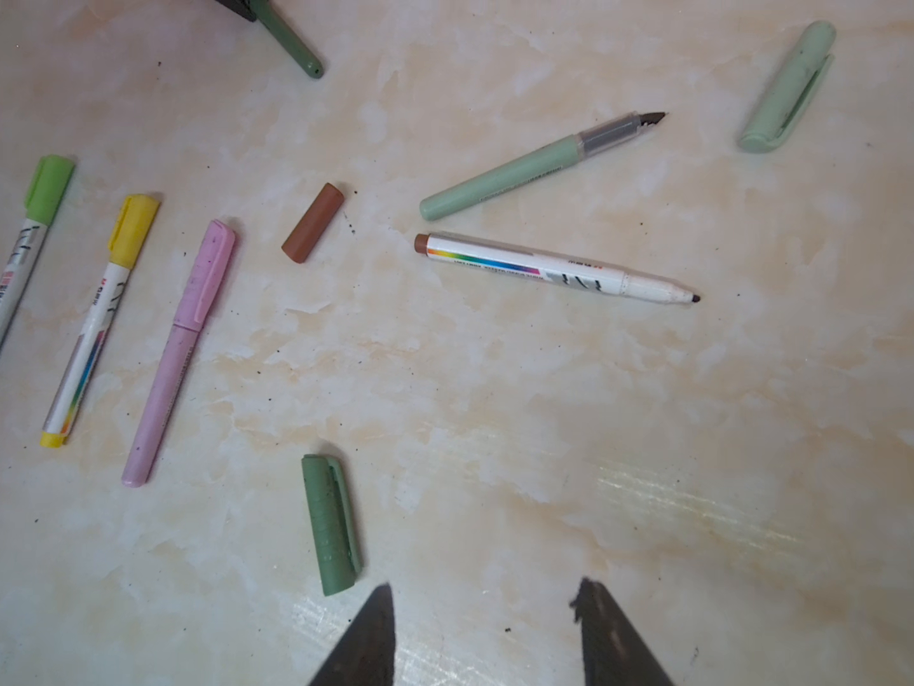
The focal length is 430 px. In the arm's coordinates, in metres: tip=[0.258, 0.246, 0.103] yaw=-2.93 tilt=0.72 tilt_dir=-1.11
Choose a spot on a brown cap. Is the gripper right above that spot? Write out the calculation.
Brown cap: at (312, 224)
Going straight down, the gripper lands at: (527, 539)
Offset right in the image: about -0.107 m
Offset up in the image: about 0.144 m
Image right, in the arm's axes = (cos(yaw), sin(yaw)) = (cos(-2.93), sin(-2.93)) = (-0.978, -0.210)
Image up, in the arm's axes = (-sin(yaw), cos(yaw)) = (0.210, -0.978)
Move = offset right * image right + offset up * image up = -0.107 * (-0.978, -0.210) + 0.144 * (0.210, -0.978) = (0.135, -0.118) m
Target = tip + move = (0.258, 0.246) + (0.135, -0.118) = (0.393, 0.128) m
Length of the move = sqrt(0.135^2 + (-0.118)^2) = 0.179 m
Lined up (within 0.02 m)? 0.179 >= 0.02, so no
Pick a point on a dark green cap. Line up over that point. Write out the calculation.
Dark green cap: at (329, 504)
Going straight down, the gripper lands at: (527, 539)
Offset right in the image: about -0.087 m
Offset up in the image: about 0.013 m
Image right, in the arm's axes = (cos(yaw), sin(yaw)) = (cos(-2.93), sin(-2.93)) = (-0.978, -0.210)
Image up, in the arm's axes = (-sin(yaw), cos(yaw)) = (0.210, -0.978)
Move = offset right * image right + offset up * image up = -0.087 * (-0.978, -0.210) + 0.013 * (0.210, -0.978) = (0.088, 0.006) m
Target = tip + move = (0.258, 0.246) + (0.088, 0.006) = (0.346, 0.252) m
Length of the move = sqrt(0.088^2 + 0.006^2) = 0.088 m
Already lined up (within 0.02 m)? 0.088 >= 0.02, so no
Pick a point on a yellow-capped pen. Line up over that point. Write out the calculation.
Yellow-capped pen: at (138, 210)
Going straight down, the gripper lands at: (527, 539)
Offset right in the image: about -0.220 m
Offset up in the image: about 0.165 m
Image right, in the arm's axes = (cos(yaw), sin(yaw)) = (cos(-2.93), sin(-2.93)) = (-0.978, -0.210)
Image up, in the arm's axes = (-sin(yaw), cos(yaw)) = (0.210, -0.978)
Move = offset right * image right + offset up * image up = -0.220 * (-0.978, -0.210) + 0.165 * (0.210, -0.978) = (0.250, -0.115) m
Target = tip + move = (0.258, 0.246) + (0.250, -0.115) = (0.508, 0.131) m
Length of the move = sqrt(0.250^2 + (-0.115)^2) = 0.275 m
Already lined up (within 0.02 m)? 0.275 >= 0.02, so no
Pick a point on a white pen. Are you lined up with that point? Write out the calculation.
White pen: at (503, 258)
Going straight down, the gripper lands at: (527, 539)
Offset right in the image: about -0.007 m
Offset up in the image: about 0.116 m
Image right, in the arm's axes = (cos(yaw), sin(yaw)) = (cos(-2.93), sin(-2.93)) = (-0.978, -0.210)
Image up, in the arm's axes = (-sin(yaw), cos(yaw)) = (0.210, -0.978)
Move = offset right * image right + offset up * image up = -0.007 * (-0.978, -0.210) + 0.116 * (0.210, -0.978) = (0.031, -0.112) m
Target = tip + move = (0.258, 0.246) + (0.031, -0.112) = (0.289, 0.134) m
Length of the move = sqrt(0.031^2 + (-0.112)^2) = 0.116 m
Lined up (within 0.02 m)? 0.116 >= 0.02, so no
